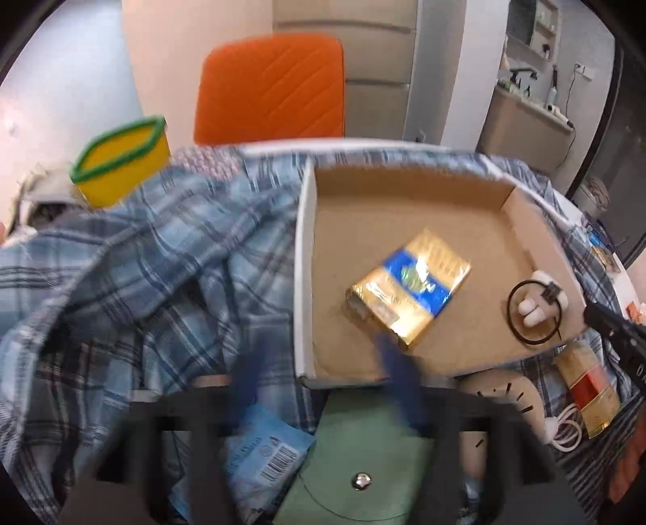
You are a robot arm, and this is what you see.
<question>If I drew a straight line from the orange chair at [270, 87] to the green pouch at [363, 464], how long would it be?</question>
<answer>Roughly 596 millimetres.</answer>
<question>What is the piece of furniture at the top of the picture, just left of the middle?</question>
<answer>An orange chair</answer>
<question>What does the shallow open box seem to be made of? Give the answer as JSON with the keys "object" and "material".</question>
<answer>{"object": "shallow open box", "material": "cardboard"}</answer>
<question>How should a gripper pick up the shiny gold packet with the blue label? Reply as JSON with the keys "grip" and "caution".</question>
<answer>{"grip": "close the jaws gently across its narrower sides", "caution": "avoid squeezing hard, as the wrapper could tear or the contents could be crushed"}</answer>
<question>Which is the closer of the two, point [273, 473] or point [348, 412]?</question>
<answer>Point [273, 473].</answer>
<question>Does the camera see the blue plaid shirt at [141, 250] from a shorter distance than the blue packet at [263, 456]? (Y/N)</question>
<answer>N.</answer>
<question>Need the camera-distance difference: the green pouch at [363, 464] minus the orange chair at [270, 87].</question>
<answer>Roughly -315 millimetres.</answer>
